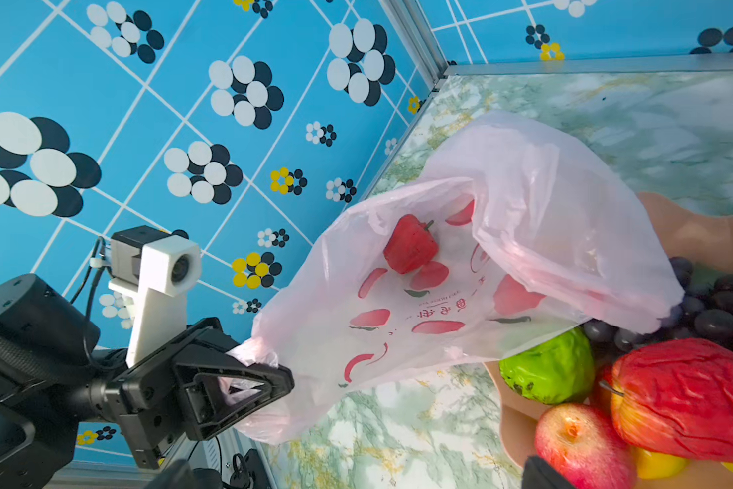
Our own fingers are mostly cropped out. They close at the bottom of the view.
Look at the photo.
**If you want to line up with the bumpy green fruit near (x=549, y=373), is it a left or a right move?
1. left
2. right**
2

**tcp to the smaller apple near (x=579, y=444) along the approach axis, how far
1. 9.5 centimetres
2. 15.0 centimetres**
1

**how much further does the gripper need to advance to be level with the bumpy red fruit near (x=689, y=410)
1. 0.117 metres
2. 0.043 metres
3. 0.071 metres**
3

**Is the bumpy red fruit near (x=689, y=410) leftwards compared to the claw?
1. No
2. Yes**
1

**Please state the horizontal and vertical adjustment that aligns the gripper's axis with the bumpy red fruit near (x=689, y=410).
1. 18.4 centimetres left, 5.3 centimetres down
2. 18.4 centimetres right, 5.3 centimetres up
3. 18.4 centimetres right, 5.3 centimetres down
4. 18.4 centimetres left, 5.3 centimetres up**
3

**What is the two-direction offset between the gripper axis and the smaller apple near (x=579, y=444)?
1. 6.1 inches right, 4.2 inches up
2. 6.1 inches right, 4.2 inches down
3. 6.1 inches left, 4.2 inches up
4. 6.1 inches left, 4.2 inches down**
2

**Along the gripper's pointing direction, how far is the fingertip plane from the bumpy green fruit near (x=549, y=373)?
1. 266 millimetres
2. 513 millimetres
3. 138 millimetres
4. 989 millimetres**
3

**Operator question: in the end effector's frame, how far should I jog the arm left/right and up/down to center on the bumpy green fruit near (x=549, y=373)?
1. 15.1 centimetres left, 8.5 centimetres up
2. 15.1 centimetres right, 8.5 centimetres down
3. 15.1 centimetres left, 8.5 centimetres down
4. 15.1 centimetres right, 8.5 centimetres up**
2

